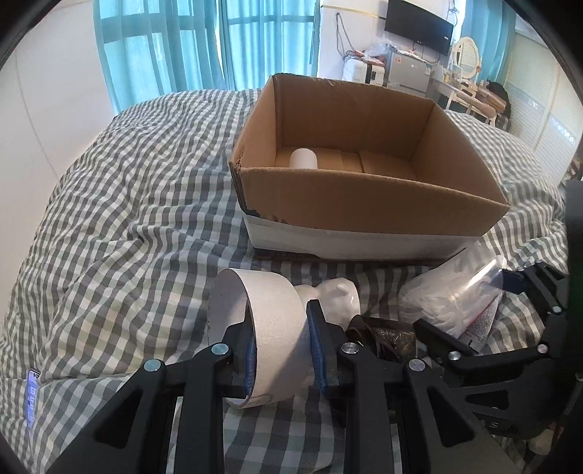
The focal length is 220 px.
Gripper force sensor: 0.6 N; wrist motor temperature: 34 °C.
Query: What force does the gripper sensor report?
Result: The gripper force sensor reports 0.6 N.
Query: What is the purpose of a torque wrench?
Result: A torque wrench is used to tighten a fastener to a specified torque.
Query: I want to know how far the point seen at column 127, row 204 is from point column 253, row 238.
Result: 19.9cm
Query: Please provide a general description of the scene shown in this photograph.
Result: An open brown box rests on a bed covered with a dark and light patterned cover, with several pale and dark objects lying in front of it. Black mechanical parts of a gripper occupy the lower right of the view. Blue curtains and some furniture are visible in the background.
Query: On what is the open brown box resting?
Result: On the patterned bed cover.
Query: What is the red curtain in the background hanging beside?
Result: The curtain is blue, not red.
